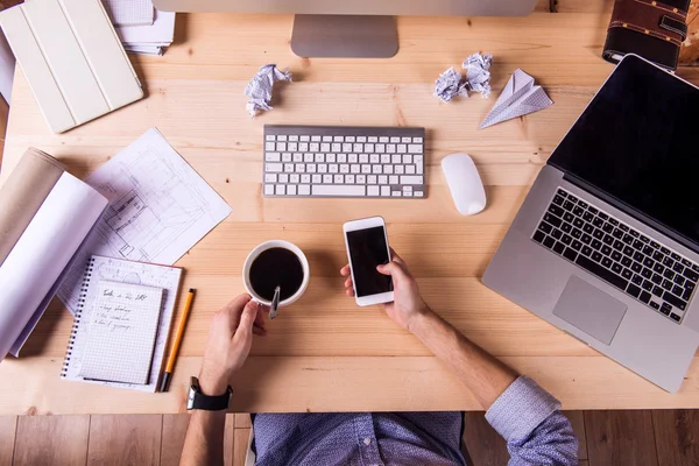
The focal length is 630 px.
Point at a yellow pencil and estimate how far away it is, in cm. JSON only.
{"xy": [177, 341], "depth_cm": 101.5}
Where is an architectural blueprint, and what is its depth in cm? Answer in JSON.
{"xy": [147, 210], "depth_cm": 106.0}
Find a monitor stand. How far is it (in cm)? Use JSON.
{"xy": [345, 36], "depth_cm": 113.1}
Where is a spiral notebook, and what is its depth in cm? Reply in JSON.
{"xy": [121, 324], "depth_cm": 101.2}
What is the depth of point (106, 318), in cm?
101.2
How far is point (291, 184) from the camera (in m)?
1.072
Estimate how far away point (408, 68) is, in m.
1.141
